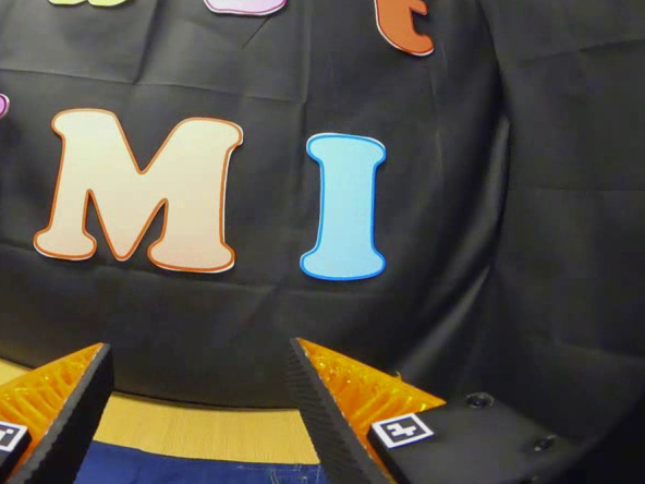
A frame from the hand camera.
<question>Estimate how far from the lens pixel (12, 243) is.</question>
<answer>431 mm</answer>
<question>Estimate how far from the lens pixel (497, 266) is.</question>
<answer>823 mm</answer>
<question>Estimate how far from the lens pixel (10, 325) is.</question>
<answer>459 mm</answer>
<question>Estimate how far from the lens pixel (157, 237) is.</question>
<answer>522 mm</answer>
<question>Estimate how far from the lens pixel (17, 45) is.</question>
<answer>367 mm</answer>
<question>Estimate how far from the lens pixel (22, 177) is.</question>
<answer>418 mm</answer>
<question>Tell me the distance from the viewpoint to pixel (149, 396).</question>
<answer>588 mm</answer>
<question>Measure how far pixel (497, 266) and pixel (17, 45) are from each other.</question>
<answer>1229 mm</answer>
